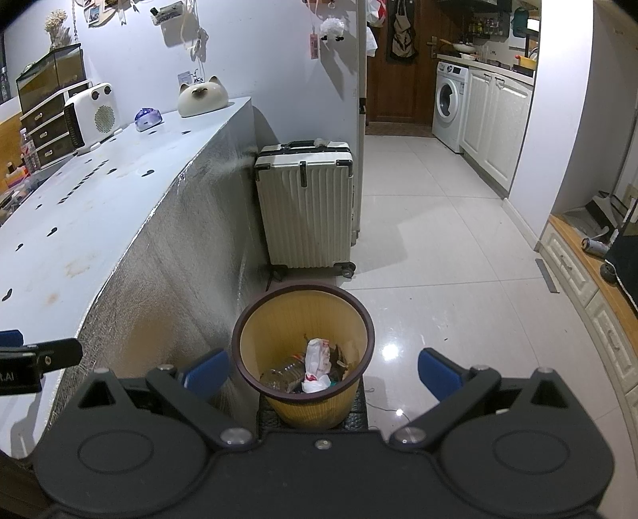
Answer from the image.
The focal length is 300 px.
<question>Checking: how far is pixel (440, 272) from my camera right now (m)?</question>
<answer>Estimated at 1.303 m.</answer>
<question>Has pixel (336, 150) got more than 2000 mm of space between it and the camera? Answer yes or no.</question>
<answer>No</answer>
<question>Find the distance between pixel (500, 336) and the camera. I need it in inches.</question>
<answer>Estimated at 41.0 in.</answer>
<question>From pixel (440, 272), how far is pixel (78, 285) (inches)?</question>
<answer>About 52.2 in.</answer>
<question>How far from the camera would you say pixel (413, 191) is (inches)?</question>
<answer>The depth is 71.9 in.</answer>
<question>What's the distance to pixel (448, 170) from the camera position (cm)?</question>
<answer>205.7 cm, roughly.</answer>
